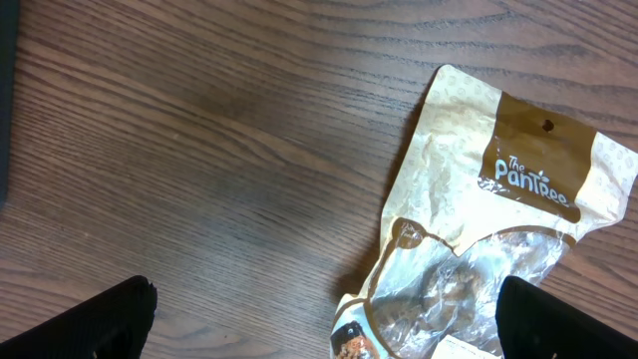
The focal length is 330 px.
Q: Measuring sideways from the beige snack pouch, which edge of the frame, left or right, could a ruler reach in the shortest distance?
A: Right.
Q: In the camera's view, would moving the gripper a little to the left bring it sideways nearer to the beige snack pouch?
A: No.
Q: In the unaltered camera image, is the brown header to the right or left of the gripper?
A: Right.
